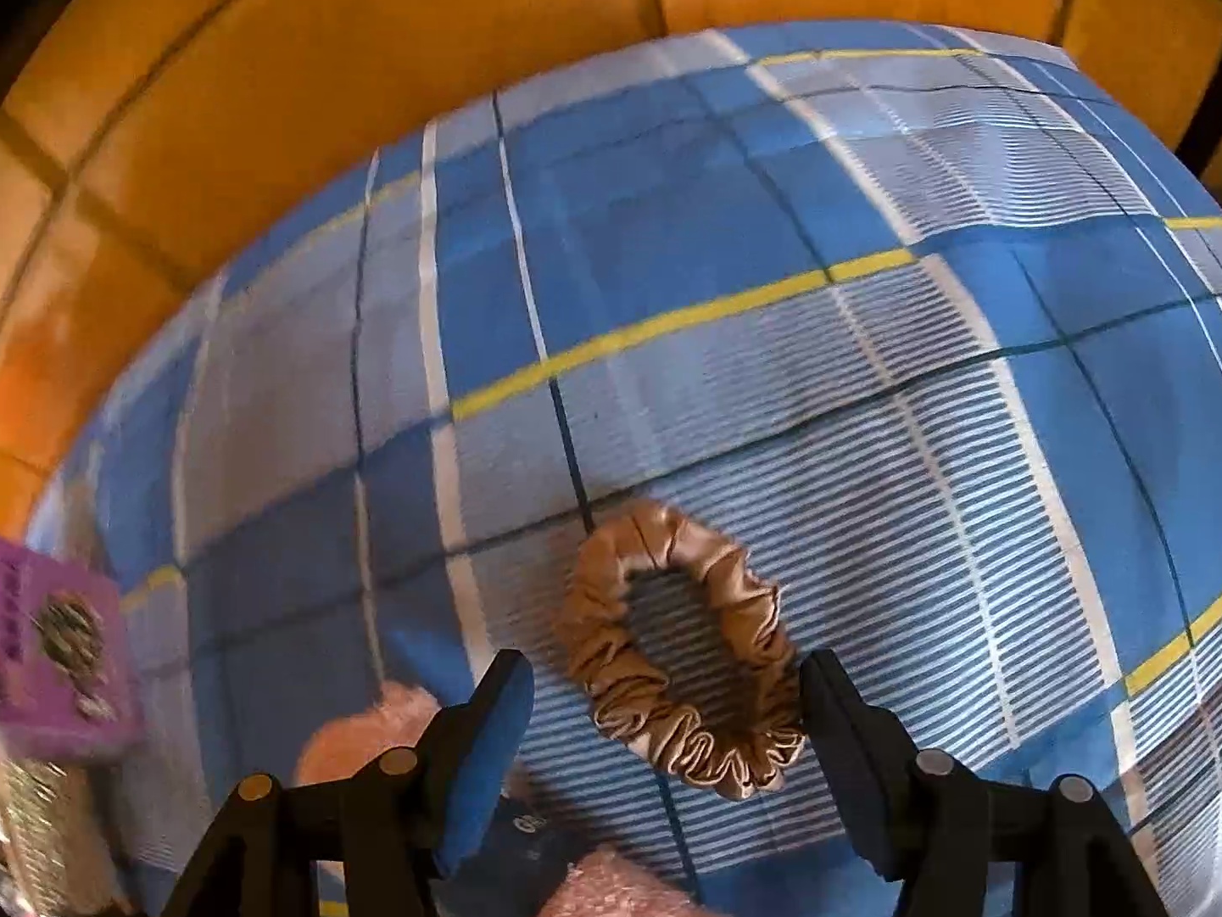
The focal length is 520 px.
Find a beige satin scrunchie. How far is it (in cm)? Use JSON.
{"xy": [734, 762], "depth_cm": 10.9}
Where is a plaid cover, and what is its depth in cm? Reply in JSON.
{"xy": [880, 299], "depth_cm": 14.9}
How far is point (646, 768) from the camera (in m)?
0.127
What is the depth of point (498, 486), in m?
0.154
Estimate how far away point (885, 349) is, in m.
0.145
